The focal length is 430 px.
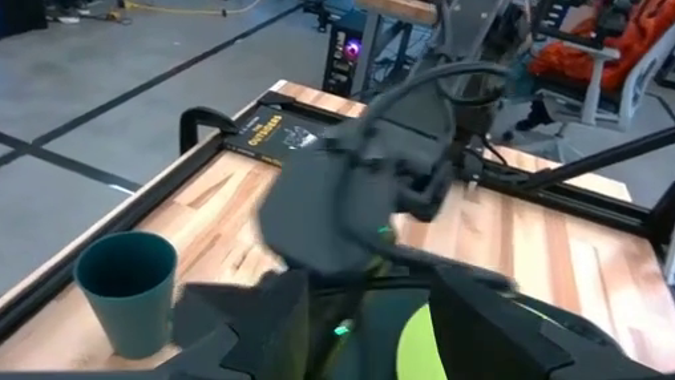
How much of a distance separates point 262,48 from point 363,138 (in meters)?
3.516

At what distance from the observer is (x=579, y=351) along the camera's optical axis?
6.3 cm

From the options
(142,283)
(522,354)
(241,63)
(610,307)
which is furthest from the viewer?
(241,63)

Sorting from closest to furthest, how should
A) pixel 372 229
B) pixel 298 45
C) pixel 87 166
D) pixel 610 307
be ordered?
pixel 372 229 → pixel 610 307 → pixel 87 166 → pixel 298 45

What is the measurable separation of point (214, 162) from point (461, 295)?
64.7cm

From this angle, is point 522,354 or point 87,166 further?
point 87,166

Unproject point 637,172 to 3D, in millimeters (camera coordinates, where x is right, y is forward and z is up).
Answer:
(1904, 2766, 112)

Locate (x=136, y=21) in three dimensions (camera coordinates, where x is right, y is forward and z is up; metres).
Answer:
(-1.635, 3.504, 1.361)

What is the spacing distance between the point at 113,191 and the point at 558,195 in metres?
1.727

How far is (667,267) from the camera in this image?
2.171 feet

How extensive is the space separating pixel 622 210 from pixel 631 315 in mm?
249

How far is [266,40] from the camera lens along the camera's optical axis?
11.979 feet

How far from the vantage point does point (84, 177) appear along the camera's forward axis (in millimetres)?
1881

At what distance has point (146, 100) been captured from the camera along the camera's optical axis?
8.289ft

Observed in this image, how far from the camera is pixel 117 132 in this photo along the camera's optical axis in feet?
7.238

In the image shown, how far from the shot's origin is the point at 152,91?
2.629 metres

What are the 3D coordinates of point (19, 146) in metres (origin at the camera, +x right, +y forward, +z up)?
(-1.488, 1.973, 0.202)

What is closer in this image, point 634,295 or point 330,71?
point 634,295

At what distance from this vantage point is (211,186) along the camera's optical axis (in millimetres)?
640

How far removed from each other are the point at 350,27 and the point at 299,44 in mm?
1127

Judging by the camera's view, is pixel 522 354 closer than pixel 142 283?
Yes

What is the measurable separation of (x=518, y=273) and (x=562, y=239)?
0.448 feet

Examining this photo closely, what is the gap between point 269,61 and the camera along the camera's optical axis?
130.72 inches
